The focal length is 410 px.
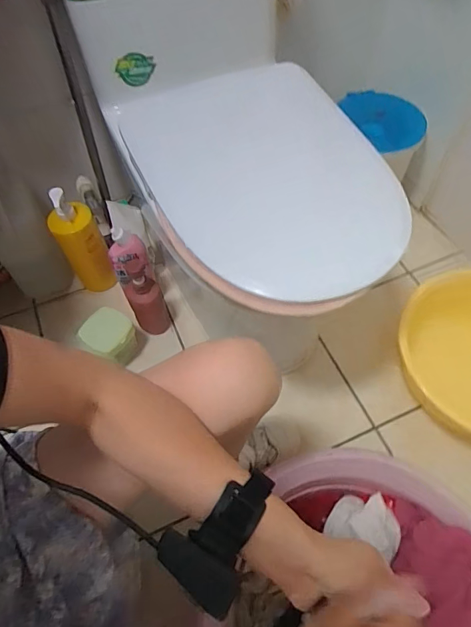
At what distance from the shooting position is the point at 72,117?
0.891 meters

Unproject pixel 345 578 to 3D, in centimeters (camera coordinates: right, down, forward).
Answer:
(8.2, 19.9, 30.3)

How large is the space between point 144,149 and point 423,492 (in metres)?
0.789

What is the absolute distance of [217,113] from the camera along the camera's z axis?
2.469 feet

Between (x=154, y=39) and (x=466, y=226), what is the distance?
0.861m

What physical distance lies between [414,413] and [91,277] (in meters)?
0.810

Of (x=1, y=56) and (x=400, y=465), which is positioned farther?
(x=1, y=56)

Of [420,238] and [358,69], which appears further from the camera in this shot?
[420,238]

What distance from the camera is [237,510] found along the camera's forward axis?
315mm

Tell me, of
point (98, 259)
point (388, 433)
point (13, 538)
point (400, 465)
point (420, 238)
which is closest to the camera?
point (13, 538)

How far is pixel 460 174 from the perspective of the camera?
3.411 ft

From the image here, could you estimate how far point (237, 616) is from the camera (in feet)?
2.148

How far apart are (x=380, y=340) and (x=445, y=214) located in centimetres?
41.1

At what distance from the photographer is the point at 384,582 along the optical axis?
0.307 m

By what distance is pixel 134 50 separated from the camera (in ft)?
2.309

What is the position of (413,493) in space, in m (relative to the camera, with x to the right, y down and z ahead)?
(0.280, 0.283, 0.639)

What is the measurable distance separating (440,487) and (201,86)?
77.3 centimetres

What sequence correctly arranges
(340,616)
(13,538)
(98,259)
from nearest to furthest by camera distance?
(340,616)
(13,538)
(98,259)

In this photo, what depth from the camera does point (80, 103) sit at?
868 mm

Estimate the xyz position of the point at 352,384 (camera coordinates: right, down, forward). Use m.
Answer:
(0.261, 0.159, 0.903)

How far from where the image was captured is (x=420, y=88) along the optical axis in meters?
0.996

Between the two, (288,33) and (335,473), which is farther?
(288,33)

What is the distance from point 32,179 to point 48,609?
886 mm
